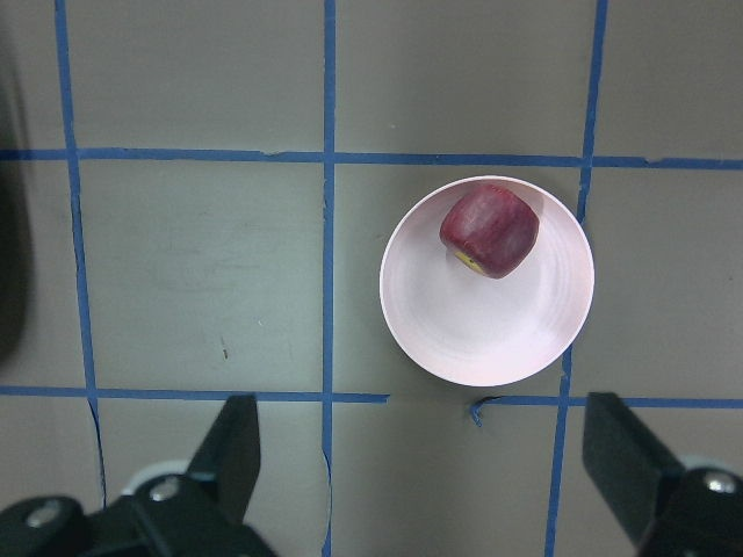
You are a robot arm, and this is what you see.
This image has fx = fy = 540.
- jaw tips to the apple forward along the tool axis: 29.0 centimeters
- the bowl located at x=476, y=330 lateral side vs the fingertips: Right
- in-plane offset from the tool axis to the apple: Right by 7.1 centimeters / up by 2.0 centimeters
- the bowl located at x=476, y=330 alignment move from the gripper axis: Right by 7.3 centimeters / down by 8.8 centimeters
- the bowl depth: 52.5 centimeters
